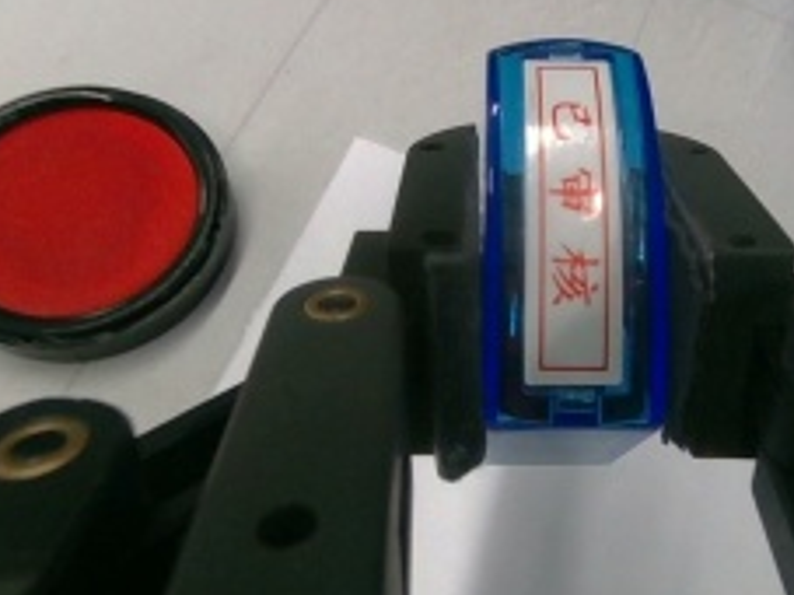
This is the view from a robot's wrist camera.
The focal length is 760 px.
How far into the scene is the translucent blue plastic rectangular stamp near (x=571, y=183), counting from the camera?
9.2 cm
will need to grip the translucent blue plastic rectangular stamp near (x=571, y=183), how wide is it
2.2 cm
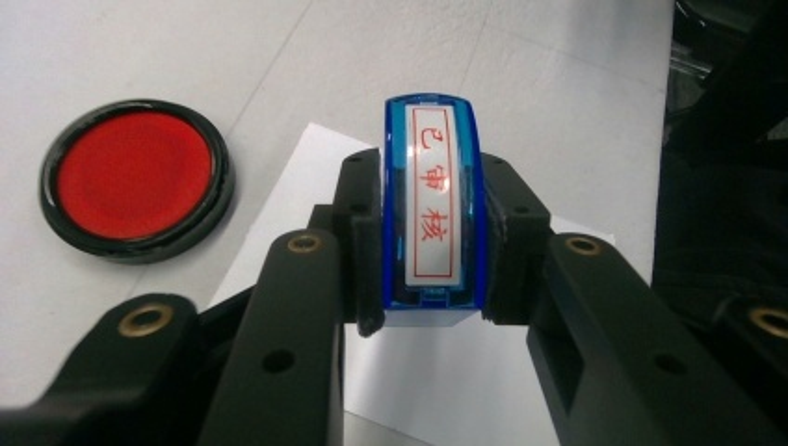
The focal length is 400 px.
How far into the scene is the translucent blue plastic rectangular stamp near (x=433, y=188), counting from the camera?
9.1 cm
